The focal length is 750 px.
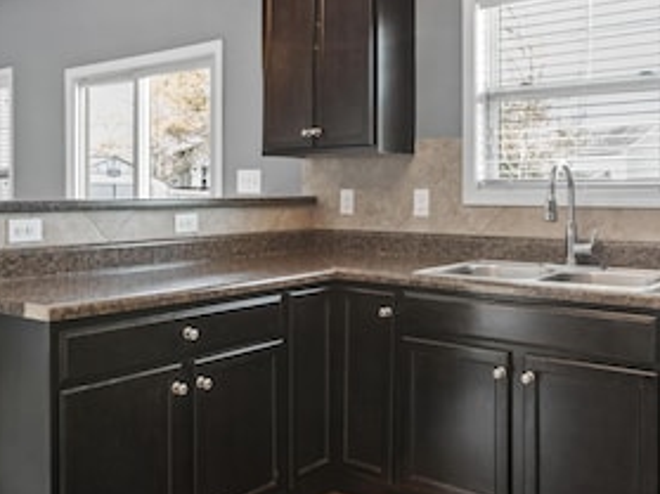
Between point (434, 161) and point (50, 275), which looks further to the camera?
point (434, 161)

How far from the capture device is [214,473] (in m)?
2.56

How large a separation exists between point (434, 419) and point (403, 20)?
1.79 metres

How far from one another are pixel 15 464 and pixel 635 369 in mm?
1848

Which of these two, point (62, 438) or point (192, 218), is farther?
point (192, 218)

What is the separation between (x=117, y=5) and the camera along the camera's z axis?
4.95 metres

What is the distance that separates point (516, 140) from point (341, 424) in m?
1.42

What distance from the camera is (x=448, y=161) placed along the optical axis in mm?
3428

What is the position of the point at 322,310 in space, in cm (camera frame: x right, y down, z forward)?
(-3, 24, 296)

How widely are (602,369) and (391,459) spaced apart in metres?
0.92

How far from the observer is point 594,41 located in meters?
3.04

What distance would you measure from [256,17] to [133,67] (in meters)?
1.10

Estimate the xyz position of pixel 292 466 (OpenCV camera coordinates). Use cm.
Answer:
(-14, 82, 289)

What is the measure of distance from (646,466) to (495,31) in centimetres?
190

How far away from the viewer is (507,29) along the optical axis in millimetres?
3263

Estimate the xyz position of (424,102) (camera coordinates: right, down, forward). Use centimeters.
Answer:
(44, -68, 349)

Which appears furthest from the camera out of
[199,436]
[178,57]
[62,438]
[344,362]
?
[178,57]

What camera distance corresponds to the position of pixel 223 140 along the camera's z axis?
14.4ft

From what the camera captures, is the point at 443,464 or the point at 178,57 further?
the point at 178,57

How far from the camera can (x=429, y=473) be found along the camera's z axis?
9.23ft

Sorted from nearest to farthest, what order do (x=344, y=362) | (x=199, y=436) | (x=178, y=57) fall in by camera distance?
(x=199, y=436)
(x=344, y=362)
(x=178, y=57)

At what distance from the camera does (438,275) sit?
2810mm

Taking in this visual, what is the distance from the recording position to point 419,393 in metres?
2.81
